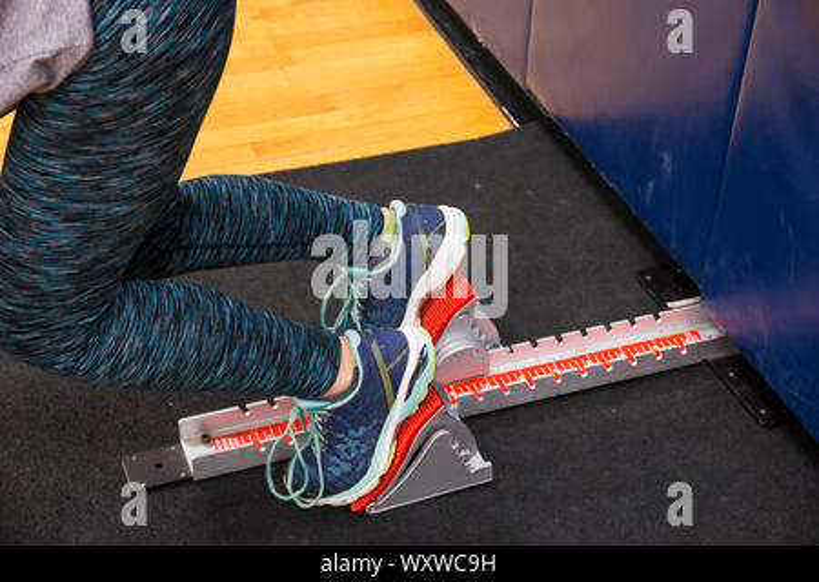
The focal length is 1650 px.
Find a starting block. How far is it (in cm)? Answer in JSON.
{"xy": [450, 399], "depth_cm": 208.6}
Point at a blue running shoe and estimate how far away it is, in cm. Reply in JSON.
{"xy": [357, 421], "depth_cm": 190.8}
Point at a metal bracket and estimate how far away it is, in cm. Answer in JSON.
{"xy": [435, 464], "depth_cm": 196.0}
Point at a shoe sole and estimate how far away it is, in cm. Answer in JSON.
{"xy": [394, 417], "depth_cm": 191.3}
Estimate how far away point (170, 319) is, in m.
1.75
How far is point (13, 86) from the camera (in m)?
1.49
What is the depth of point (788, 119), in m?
1.93
